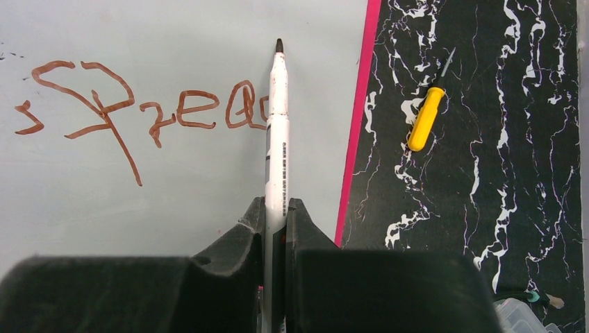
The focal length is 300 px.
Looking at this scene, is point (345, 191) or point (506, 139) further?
point (506, 139)

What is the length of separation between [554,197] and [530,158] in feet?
0.183

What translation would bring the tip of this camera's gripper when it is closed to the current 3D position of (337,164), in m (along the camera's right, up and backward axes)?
(0.035, 0.021, -0.042)

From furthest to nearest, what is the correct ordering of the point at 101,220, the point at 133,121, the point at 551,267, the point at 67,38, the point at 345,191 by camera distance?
the point at 551,267 > the point at 345,191 > the point at 101,220 > the point at 133,121 > the point at 67,38

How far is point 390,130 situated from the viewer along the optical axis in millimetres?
357

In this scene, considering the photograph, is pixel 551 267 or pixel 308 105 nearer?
pixel 308 105

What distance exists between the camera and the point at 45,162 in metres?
0.143

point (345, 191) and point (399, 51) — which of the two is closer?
point (345, 191)

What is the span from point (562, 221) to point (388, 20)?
33.1 cm

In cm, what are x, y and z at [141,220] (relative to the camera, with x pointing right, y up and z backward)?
(-9.4, -3.1, -18.3)

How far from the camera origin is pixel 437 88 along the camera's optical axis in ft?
1.166

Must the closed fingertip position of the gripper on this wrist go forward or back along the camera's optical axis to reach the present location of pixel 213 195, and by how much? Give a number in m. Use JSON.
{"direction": "forward", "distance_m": 0.034}

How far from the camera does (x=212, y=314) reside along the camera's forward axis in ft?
0.150

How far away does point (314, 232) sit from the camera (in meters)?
0.094

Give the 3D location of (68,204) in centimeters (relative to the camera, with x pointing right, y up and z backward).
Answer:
(-12.3, -1.9, -16.2)

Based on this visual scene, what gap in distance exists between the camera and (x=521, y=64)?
0.400m

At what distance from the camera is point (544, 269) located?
0.353 m

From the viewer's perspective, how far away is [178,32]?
4.59 inches

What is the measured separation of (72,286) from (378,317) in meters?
0.031

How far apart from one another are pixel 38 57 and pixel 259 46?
0.274 feet

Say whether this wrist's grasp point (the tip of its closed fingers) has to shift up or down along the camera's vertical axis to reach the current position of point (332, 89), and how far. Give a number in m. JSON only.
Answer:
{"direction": "up", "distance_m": 0.058}

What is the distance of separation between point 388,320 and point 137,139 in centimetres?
14.7

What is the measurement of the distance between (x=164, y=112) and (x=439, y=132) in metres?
0.328

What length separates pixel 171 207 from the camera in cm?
18.2

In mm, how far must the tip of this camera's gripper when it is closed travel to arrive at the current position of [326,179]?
57

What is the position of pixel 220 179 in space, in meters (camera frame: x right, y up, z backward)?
(-0.043, -0.006, -0.175)

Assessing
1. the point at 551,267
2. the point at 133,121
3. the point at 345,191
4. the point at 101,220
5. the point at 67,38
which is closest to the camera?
the point at 67,38
